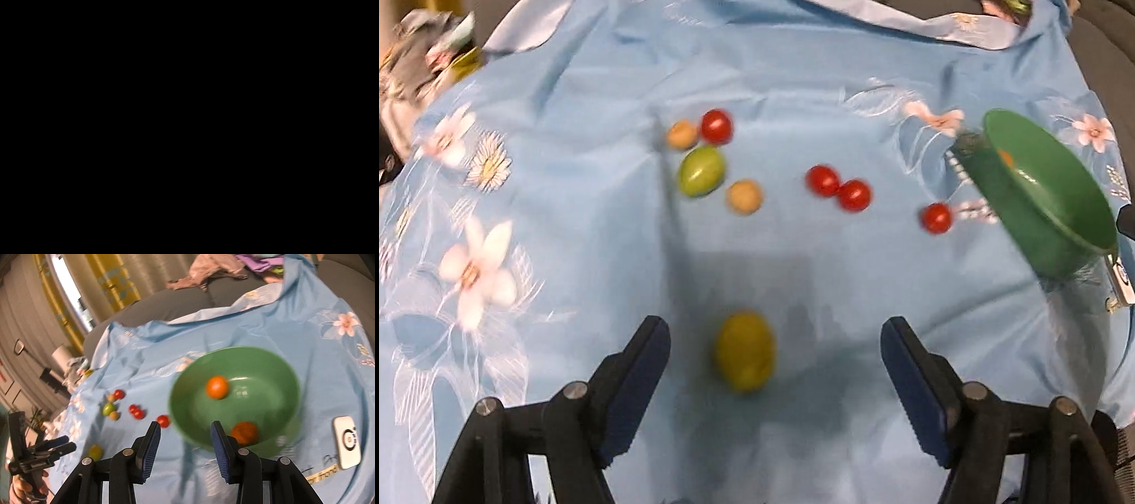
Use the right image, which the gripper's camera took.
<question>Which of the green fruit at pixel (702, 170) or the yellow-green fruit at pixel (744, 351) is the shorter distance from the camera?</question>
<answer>the yellow-green fruit</answer>
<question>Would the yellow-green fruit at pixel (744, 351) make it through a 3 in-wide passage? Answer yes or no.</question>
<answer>yes</answer>
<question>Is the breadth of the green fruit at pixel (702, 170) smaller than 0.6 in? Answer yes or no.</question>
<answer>no</answer>
